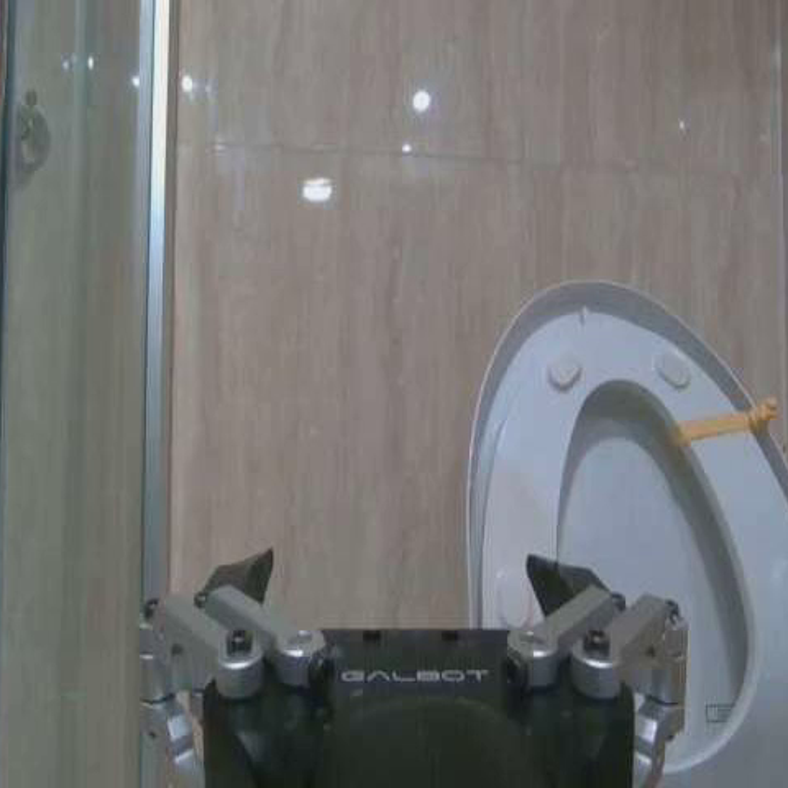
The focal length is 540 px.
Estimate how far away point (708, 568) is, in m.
0.574
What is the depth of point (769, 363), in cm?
86.5
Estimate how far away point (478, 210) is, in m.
0.881
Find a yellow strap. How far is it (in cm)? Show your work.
Position in the image: (754, 419)
Edges: (676, 438), (777, 410)
Span in the image = √((777 - 676)² + (438 - 410)²) = 105 px
Physical span ≈ 10.7 cm
Distance from the camera = focal length × physical span / span in the image = 540 × 10.7 / 105 = 55.0 cm
